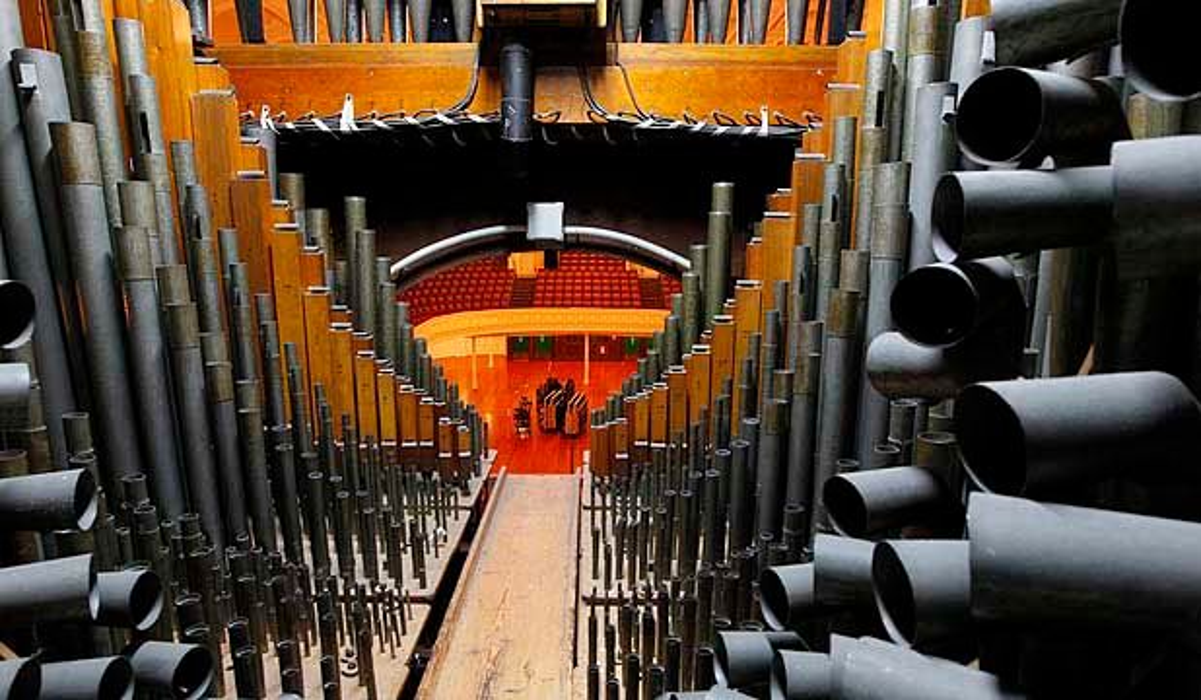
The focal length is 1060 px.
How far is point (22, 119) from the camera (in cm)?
348.8
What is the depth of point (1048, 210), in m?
2.239
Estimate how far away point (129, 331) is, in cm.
368.1
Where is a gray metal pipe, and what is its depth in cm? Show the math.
Pixel: (98, 298)
Edges: (70, 123), (113, 489)
Span in pixels = √((113 - 70)² + (489 - 123)²) = 369 px
True span ≈ 125.0 cm
Distance = focal length × true span / span in pixels = 1060 × 125.0 / 369 = 359.1 cm
